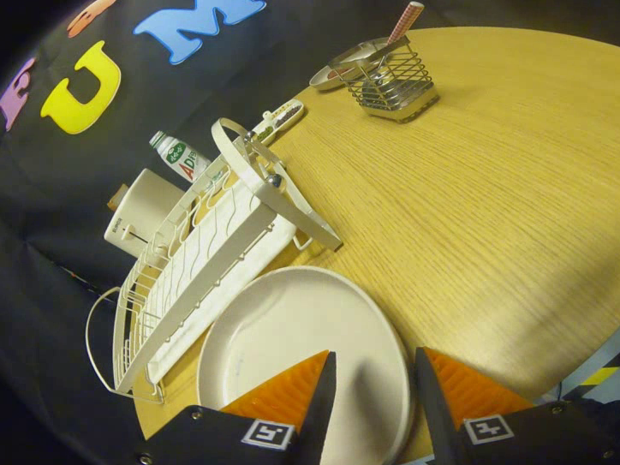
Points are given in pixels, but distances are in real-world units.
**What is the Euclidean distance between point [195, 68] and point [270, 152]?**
58.3 cm.

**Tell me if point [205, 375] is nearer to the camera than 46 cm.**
Yes.

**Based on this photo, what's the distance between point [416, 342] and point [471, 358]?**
3.2 cm.

